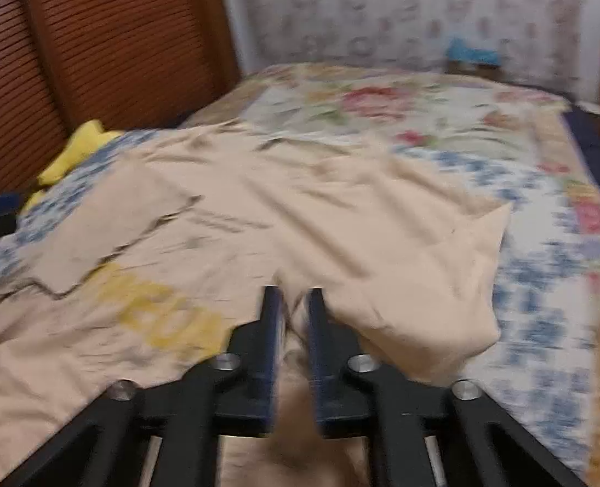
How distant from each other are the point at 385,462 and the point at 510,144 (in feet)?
3.32

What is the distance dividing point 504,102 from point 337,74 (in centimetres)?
71.7

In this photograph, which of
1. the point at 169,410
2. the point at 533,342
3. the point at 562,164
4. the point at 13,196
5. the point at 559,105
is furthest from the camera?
the point at 559,105

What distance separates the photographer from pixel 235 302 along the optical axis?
0.800 ft

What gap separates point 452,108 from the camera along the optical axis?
100.1 cm

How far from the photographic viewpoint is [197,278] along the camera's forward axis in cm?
26.6

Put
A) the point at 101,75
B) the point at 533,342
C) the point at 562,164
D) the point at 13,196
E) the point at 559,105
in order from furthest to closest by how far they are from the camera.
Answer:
1. the point at 559,105
2. the point at 101,75
3. the point at 562,164
4. the point at 13,196
5. the point at 533,342

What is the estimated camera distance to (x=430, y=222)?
26.5 cm

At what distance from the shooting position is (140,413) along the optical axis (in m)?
0.07

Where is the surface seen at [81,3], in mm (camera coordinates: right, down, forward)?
(-663, -705, 663)

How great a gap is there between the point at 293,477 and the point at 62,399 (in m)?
0.18

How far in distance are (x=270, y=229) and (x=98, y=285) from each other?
0.557 feet

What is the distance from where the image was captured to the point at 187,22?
3.548ft

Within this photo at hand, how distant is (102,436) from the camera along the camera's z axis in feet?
0.17

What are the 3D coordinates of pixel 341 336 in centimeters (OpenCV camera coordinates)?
(1.2, 2.7, 9.6)

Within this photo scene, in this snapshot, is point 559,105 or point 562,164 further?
point 559,105

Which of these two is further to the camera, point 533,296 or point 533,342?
point 533,296

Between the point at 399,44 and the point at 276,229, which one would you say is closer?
the point at 276,229

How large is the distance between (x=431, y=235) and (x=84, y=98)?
1.03 metres

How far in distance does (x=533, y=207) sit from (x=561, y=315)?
11.8cm

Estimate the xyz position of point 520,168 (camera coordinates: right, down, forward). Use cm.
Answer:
(24.0, -7.5, 30.3)

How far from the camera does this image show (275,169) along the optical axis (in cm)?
35.8

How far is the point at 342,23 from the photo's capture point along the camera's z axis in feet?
5.76
